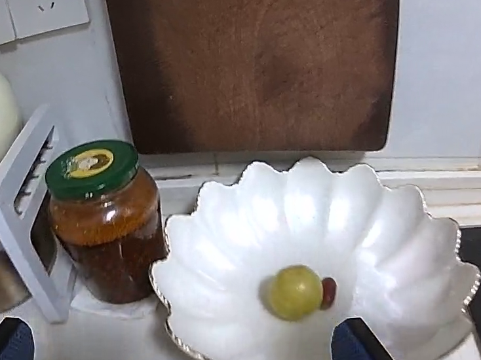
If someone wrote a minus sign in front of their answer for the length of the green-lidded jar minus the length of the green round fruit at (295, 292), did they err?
yes
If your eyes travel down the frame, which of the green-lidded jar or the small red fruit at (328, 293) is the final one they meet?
the small red fruit
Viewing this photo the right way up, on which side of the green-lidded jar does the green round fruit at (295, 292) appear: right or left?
right
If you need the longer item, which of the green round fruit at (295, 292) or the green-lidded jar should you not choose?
the green round fruit
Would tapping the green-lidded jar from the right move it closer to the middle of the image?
no
